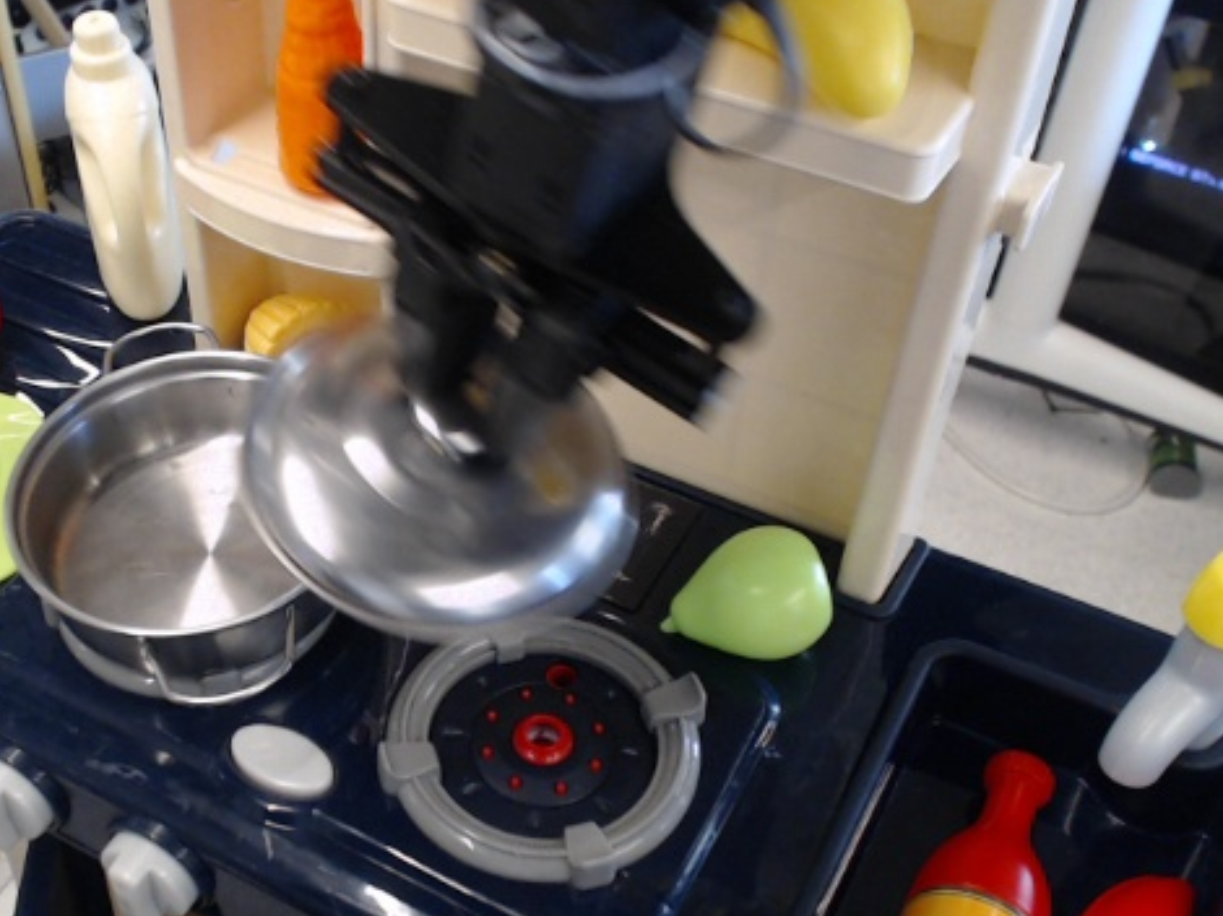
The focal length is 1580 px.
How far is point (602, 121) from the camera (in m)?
0.28
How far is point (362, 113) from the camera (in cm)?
31.8
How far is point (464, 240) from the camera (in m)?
0.33
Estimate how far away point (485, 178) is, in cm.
30.1
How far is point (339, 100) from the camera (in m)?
0.32
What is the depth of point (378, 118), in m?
0.32
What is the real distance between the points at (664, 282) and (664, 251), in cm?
0.8
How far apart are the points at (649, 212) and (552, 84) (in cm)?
5.5
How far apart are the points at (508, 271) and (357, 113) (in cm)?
4.4
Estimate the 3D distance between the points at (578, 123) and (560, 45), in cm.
1.5
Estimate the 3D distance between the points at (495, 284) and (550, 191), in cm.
4.0
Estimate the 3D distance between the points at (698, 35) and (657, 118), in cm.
3.9
